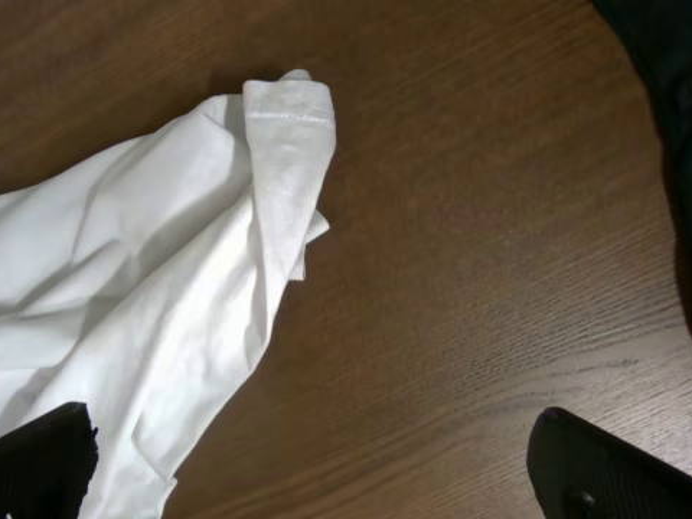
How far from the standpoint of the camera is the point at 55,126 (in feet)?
0.90

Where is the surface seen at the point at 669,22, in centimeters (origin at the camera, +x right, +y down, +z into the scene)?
(17.3, -12.8, 26.3)

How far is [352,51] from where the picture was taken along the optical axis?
272 mm

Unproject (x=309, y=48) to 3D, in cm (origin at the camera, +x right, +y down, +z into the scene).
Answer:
(-2.2, -12.4, 27.2)

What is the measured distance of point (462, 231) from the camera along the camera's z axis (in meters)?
0.27

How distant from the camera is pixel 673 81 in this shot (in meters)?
0.27

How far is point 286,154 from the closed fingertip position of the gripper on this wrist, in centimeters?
16.2

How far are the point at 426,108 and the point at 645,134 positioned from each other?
123 mm

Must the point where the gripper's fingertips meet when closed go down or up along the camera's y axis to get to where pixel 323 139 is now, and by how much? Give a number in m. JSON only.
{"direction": "up", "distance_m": 0.095}

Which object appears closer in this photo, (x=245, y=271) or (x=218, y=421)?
(x=245, y=271)

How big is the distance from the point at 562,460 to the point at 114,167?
258 millimetres

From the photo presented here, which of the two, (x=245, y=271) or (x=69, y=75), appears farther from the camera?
(x=69, y=75)

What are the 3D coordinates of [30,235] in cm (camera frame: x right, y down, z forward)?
(-18.6, -1.4, 26.1)

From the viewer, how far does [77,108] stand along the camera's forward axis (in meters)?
0.27

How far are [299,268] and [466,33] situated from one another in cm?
16.5

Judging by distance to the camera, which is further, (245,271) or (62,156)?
(62,156)

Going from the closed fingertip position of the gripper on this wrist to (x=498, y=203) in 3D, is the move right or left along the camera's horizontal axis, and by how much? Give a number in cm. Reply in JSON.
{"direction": "right", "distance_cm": 9.3}

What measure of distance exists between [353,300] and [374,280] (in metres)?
0.02

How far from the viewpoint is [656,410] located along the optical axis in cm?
27.6

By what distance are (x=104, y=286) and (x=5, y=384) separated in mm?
87

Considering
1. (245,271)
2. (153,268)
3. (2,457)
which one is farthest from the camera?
(153,268)

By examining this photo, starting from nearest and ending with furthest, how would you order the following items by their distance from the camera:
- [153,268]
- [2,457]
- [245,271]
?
[2,457] → [245,271] → [153,268]

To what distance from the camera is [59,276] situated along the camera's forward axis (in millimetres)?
267

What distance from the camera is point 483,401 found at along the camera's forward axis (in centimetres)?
27.5

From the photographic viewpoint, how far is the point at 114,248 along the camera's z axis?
0.27 metres

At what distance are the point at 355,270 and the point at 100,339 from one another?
0.15 meters

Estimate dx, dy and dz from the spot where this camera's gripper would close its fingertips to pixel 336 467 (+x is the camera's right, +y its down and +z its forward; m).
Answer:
(0.001, 0.088, 0.181)
